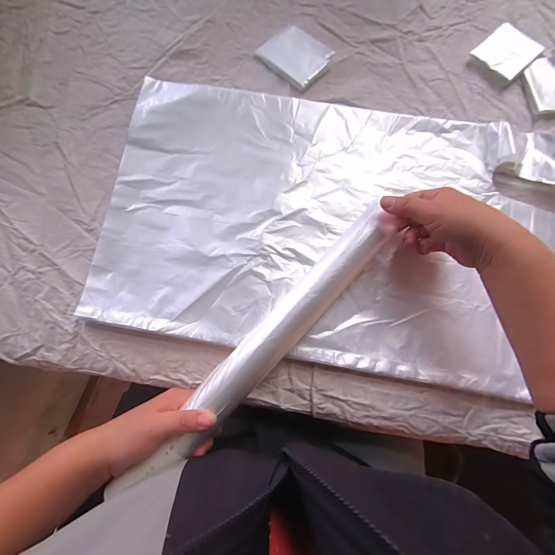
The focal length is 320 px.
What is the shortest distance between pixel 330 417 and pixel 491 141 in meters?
0.37

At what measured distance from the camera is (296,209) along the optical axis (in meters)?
0.37

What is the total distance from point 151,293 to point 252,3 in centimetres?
42.5

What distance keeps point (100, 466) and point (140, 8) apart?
565 mm

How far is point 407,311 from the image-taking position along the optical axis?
1.156ft

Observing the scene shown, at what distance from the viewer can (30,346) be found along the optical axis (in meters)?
0.36

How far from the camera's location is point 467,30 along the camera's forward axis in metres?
0.44

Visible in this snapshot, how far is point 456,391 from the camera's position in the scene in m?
0.34

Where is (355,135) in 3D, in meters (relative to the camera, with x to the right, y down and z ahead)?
(0.096, -0.174, 0.393)

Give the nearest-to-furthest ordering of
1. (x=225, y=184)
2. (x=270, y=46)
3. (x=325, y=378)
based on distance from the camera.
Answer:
(x=325, y=378) < (x=225, y=184) < (x=270, y=46)

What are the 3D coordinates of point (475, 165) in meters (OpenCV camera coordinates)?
(0.235, -0.132, 0.379)

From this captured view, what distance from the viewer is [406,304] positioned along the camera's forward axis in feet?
1.17

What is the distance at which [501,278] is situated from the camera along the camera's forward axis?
270 mm

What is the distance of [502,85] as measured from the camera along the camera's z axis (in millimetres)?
417

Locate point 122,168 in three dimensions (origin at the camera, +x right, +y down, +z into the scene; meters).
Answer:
(-0.188, -0.133, 0.389)

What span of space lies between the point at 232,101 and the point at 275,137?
7.4cm

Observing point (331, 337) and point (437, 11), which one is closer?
point (331, 337)

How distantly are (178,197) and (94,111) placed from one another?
16.9 cm

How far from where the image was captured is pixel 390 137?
0.39 metres

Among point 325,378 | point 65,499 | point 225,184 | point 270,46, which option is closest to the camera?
point 65,499

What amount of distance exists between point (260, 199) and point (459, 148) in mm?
246

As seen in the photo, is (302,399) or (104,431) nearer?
(104,431)

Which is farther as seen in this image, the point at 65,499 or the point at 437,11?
the point at 437,11
